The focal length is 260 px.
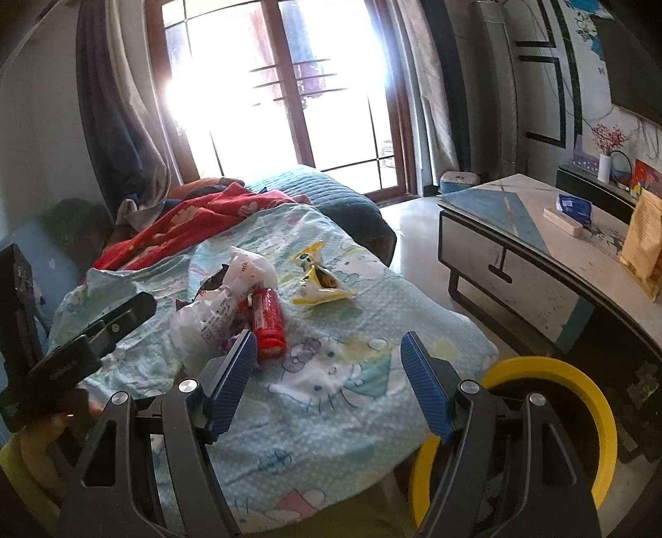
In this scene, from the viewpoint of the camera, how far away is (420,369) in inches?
3.62

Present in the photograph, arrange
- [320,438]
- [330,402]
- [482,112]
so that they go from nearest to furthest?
[320,438] → [330,402] → [482,112]

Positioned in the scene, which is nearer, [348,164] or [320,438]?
[320,438]

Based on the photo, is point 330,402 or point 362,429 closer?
point 362,429

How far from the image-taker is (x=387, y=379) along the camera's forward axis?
8.46 inches

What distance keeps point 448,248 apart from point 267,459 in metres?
0.940

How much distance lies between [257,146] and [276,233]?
1.376m

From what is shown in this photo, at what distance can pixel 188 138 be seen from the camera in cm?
134.8

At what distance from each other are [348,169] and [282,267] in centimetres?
170.5

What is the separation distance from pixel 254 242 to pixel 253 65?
5.147ft

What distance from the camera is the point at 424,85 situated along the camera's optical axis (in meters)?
1.389

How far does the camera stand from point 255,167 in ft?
5.373

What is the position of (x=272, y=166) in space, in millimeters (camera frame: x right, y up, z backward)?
(-418, 727, -1678)

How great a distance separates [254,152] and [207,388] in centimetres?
180.3

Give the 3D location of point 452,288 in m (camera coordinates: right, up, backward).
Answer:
(0.531, -0.086, -1.026)

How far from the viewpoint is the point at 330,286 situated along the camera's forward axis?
0.328 m

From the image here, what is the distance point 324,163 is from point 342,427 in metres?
1.875

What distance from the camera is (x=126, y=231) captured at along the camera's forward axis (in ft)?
3.374

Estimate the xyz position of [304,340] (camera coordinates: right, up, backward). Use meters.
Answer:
(-0.029, -0.078, -0.270)

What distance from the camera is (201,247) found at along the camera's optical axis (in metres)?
0.488

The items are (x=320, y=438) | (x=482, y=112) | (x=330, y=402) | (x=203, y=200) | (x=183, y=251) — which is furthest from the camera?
(x=482, y=112)

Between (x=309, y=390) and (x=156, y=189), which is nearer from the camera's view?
(x=309, y=390)

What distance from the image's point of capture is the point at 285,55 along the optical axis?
124.2 centimetres
